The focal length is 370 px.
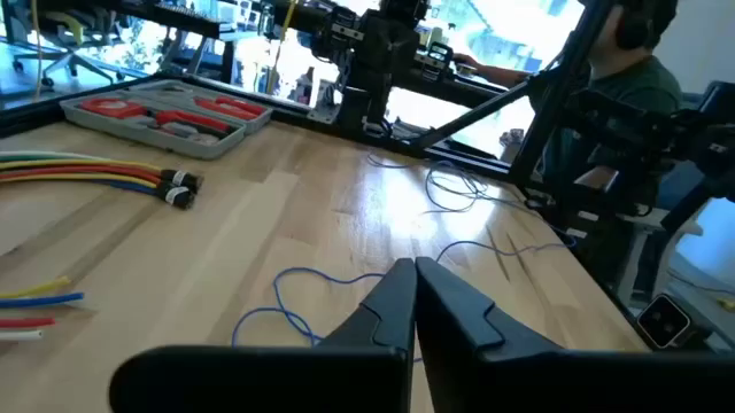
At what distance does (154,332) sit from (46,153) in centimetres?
25.1

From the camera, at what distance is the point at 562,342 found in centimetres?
33.5

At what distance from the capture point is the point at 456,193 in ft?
1.921

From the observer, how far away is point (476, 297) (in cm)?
7.5

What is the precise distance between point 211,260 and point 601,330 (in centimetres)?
37.3

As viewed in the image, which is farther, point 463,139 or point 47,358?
point 463,139

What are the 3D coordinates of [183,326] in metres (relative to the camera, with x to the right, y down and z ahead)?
(-0.123, 0.077, 0.242)

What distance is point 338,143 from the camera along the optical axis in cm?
64.6

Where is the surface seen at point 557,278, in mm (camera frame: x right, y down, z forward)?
(220, 81, 436)

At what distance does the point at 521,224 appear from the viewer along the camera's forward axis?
0.552 m

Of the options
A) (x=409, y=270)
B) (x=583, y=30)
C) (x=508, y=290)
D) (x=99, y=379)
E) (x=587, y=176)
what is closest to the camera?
(x=409, y=270)

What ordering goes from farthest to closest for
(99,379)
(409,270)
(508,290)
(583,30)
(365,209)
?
(583,30), (365,209), (508,290), (99,379), (409,270)

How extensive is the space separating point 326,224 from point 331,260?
63 mm

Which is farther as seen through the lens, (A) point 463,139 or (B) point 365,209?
(A) point 463,139

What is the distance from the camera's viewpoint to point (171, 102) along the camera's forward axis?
0.541 m

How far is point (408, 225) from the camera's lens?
446 millimetres

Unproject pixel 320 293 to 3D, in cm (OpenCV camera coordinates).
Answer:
(-4.0, 6.8, 30.2)

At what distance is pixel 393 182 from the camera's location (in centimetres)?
55.2

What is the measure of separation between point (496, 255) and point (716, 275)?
248.4cm

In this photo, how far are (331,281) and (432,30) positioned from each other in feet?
1.478

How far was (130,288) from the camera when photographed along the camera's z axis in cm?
25.8

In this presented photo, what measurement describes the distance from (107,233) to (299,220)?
0.164 m
